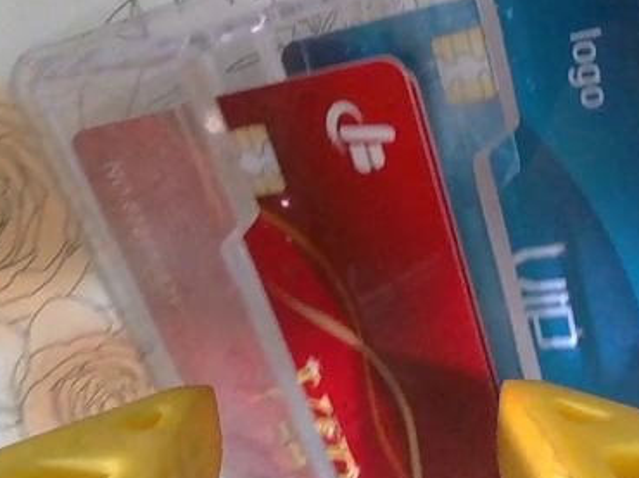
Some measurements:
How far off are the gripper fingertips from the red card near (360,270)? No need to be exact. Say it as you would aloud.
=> two centimetres
